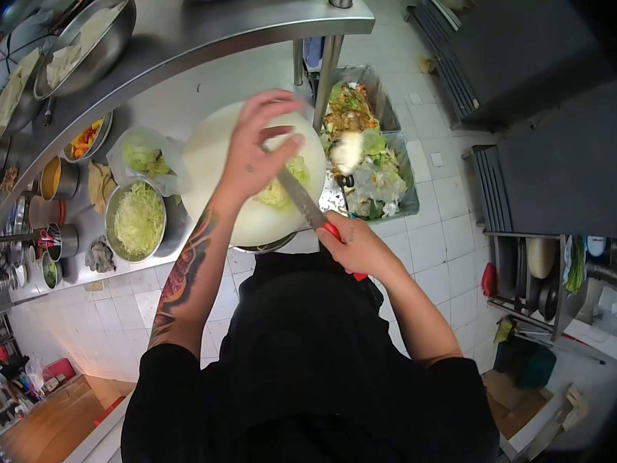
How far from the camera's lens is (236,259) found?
57.12 inches

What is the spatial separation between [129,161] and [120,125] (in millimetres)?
270

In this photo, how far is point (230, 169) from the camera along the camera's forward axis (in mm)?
298

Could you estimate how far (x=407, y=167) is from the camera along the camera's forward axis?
0.884 metres

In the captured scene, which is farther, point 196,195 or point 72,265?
point 72,265

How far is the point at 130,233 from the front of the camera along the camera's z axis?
0.546 m

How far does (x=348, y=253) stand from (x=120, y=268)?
30.33 inches

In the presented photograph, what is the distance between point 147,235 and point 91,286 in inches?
47.00

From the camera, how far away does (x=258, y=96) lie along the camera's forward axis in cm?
28.2

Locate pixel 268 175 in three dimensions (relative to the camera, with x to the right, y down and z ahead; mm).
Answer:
(-52, -74, 303)

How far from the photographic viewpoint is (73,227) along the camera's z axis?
588 millimetres

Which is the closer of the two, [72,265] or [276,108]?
[276,108]

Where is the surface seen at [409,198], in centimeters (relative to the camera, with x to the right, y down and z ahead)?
(41.7, -13.7, 91.1)

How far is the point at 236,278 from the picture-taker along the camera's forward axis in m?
1.399

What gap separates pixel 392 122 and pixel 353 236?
735 millimetres

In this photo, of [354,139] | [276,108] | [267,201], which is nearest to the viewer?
[276,108]

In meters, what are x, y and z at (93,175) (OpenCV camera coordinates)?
(-0.794, -0.219, 0.595)

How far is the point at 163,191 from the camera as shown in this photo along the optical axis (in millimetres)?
527

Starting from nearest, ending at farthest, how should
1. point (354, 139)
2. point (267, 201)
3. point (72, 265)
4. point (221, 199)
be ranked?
point (221, 199) → point (354, 139) → point (267, 201) → point (72, 265)

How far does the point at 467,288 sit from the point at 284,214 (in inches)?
65.85

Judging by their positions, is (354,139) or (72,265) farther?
(72,265)

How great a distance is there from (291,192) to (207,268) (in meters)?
0.213

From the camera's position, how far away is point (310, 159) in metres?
0.514
